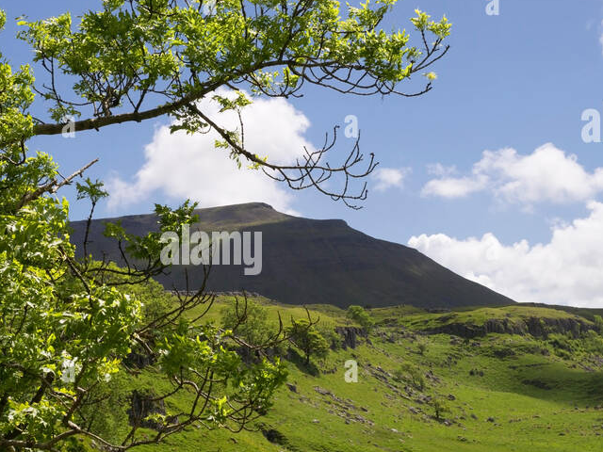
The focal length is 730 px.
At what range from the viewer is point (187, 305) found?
10.2m

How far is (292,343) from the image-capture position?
43.9 ft

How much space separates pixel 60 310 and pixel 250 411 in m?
3.17

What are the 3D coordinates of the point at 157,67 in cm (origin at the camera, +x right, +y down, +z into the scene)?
(-259, -281, 1302)

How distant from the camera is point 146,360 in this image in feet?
41.5

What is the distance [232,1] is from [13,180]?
5.09m

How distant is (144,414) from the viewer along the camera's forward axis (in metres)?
9.27

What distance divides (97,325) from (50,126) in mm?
6095

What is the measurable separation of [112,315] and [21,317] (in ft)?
6.27

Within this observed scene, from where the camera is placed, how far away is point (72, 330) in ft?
28.4

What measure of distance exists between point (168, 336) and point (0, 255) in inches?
98.1

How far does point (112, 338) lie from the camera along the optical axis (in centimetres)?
832

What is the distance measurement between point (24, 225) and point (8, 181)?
447 centimetres

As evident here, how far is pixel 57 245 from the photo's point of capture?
10.1m

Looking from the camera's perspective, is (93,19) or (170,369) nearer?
(170,369)

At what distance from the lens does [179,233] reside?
36.2ft

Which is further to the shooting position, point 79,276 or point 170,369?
point 79,276

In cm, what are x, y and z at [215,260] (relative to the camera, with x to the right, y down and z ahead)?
(-121, 48, 996)

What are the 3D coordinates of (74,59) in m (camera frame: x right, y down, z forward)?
(-4.23, -3.08, 13.40)

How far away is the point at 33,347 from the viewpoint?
865cm
